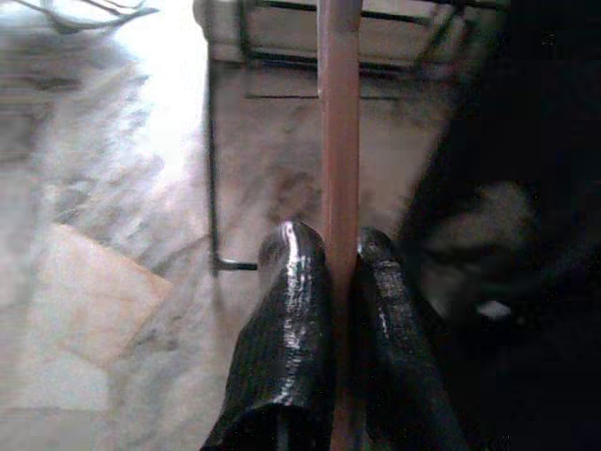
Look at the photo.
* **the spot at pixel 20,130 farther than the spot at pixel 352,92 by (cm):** 94.1
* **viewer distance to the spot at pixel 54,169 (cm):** 95.3
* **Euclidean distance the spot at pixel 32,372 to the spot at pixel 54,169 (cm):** 49.6
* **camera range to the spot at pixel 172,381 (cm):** 71.2
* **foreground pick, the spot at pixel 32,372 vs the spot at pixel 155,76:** spot at pixel 32,372
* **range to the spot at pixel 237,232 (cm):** 90.3
